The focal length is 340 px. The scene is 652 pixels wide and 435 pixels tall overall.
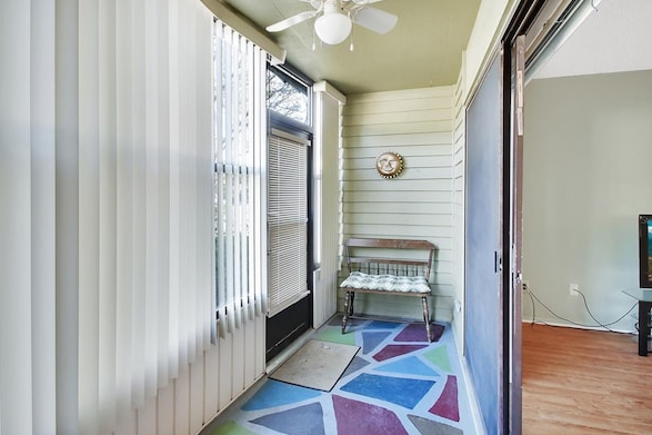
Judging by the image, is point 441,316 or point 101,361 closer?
point 101,361

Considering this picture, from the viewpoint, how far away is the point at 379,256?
13.0ft

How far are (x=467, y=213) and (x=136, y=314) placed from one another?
7.69 feet

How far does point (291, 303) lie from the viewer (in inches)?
120

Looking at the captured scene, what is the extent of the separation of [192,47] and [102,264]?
3.79 ft

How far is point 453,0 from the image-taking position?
2.06m

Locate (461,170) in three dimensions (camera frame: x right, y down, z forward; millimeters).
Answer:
(1185, -407, 2985)

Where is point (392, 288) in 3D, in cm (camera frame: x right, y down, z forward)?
(67, 71, 340)

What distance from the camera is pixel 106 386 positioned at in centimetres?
126

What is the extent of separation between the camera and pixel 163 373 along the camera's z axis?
155cm

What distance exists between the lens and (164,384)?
1556 millimetres

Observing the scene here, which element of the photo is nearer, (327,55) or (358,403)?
(358,403)

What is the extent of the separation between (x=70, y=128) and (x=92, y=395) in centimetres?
93

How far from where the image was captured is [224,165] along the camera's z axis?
2.04 m

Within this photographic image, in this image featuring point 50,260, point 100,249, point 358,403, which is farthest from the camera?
point 358,403

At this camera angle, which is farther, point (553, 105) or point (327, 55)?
point (553, 105)

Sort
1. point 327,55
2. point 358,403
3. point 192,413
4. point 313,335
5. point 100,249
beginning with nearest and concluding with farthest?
point 100,249, point 192,413, point 358,403, point 327,55, point 313,335

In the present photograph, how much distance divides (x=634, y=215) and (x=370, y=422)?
10.5 feet

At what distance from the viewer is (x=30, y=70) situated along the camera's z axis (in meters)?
1.01

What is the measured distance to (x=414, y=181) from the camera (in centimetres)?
381

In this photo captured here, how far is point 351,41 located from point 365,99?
1516 millimetres

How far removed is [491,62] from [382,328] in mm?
2668

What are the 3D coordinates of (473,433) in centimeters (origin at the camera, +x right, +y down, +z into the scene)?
(85, 123, 195)
